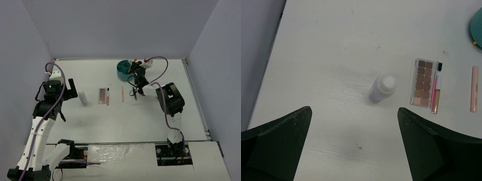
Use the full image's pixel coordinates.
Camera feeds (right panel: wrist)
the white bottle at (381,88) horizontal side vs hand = right
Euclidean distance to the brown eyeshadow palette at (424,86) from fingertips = 0.31 m
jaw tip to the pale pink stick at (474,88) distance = 0.41 m
